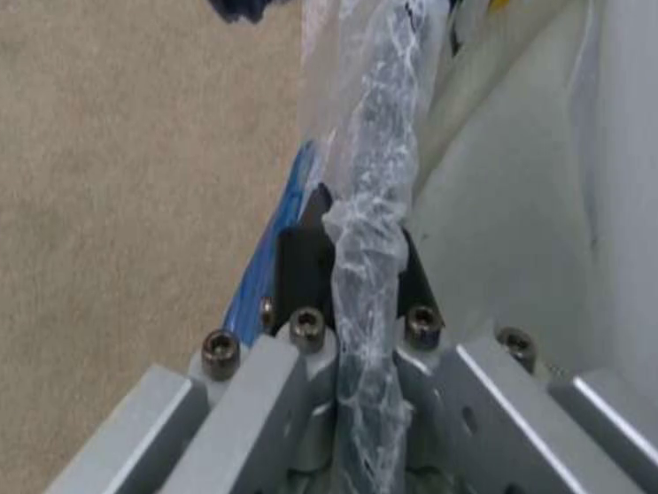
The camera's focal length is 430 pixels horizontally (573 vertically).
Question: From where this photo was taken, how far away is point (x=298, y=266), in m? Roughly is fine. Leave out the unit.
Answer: 0.11

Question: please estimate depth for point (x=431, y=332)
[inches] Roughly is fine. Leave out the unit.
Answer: 4

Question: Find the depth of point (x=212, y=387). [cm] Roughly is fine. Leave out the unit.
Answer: 9

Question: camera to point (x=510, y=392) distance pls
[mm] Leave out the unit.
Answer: 78

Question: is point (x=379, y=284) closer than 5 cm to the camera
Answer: no

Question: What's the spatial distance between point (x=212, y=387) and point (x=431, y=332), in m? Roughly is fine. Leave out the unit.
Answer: 0.05

